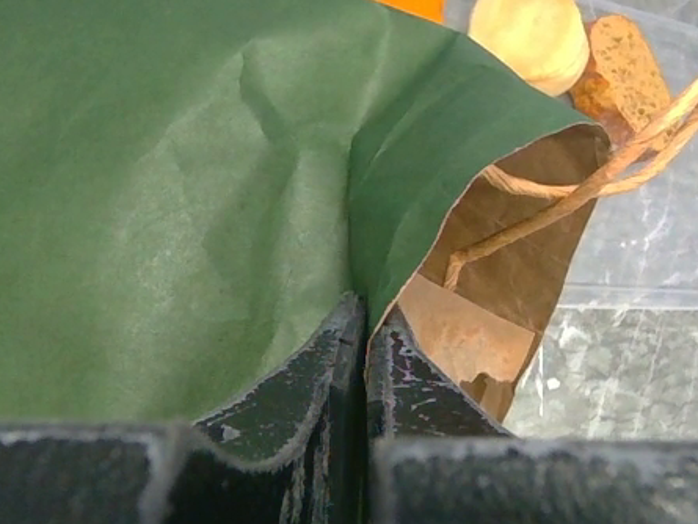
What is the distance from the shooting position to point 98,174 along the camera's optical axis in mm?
228

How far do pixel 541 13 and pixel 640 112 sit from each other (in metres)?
0.118

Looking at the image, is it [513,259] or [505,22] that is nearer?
[513,259]

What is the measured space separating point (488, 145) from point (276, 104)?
9.4cm

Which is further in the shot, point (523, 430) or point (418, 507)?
point (523, 430)

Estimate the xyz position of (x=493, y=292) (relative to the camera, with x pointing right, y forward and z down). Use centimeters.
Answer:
(4.1, 18.9, 0.8)

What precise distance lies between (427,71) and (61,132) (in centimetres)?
12.8

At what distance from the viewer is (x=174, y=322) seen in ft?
0.712

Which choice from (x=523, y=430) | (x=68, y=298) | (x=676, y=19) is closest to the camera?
(x=68, y=298)

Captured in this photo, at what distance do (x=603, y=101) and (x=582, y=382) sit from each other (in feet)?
0.645

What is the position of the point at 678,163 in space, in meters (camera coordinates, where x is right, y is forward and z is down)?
(0.257, 0.505, -0.076)

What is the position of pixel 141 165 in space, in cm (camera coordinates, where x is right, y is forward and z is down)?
(-6.7, 22.5, -3.2)

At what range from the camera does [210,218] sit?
220 mm

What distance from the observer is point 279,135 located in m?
0.215

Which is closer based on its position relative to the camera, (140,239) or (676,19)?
(140,239)

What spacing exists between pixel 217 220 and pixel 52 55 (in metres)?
0.094

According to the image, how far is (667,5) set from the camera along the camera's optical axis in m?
0.566

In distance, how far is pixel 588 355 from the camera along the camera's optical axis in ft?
1.360

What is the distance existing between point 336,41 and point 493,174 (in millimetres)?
85

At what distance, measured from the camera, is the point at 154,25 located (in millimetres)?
241

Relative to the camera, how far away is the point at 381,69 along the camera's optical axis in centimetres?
20.8

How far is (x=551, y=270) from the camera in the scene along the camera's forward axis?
19.1 centimetres

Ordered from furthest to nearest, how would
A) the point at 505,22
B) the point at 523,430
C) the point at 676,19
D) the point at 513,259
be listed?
the point at 676,19 → the point at 505,22 → the point at 523,430 → the point at 513,259
